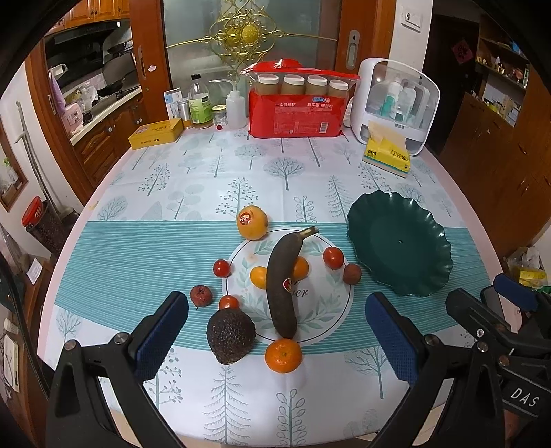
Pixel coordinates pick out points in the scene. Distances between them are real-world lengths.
the spot at pixel (124, 103) → the spot at pixel (364, 322) length = 2097 mm
which farther the spot at pixel (135, 302) or the spot at pixel (442, 174) = the spot at pixel (442, 174)
camera depth of the spot at pixel (124, 103) = 1206 mm
viewer distance to the spot at pixel (221, 317) = 229 mm
far object the spot at pixel (268, 379) vs the spot at pixel (364, 322) = the spot at pixel (364, 322)
the spot at pixel (331, 61) z-depth = 543 mm
distance the spot at pixel (268, 379) to the spot at pixel (331, 61) = 880 mm
